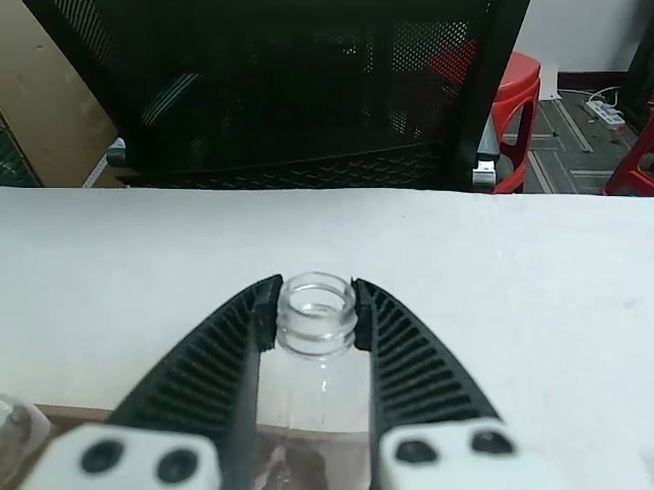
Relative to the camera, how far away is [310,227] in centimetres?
37.1

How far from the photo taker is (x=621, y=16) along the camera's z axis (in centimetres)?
180.7

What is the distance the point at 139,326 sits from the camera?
0.299m

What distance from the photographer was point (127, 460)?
72mm

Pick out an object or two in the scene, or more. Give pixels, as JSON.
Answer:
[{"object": "upright clear bottle", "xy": [312, 378]}]

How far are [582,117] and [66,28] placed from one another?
196.3cm

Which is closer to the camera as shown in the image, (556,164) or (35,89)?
(35,89)

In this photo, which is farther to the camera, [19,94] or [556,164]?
[556,164]

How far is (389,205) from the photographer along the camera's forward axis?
0.390 metres

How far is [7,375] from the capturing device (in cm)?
27.3

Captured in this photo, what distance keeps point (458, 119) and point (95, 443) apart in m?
0.527

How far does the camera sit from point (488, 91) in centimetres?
50.3

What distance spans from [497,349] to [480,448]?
0.706 ft

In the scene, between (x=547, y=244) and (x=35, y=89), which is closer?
(x=547, y=244)

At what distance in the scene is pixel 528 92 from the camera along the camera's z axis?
1.219m

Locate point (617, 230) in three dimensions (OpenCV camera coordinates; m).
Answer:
(0.217, -0.012, 0.359)

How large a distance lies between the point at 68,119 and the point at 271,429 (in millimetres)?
1332

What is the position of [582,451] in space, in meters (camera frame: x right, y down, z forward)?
(0.122, 0.103, 0.231)
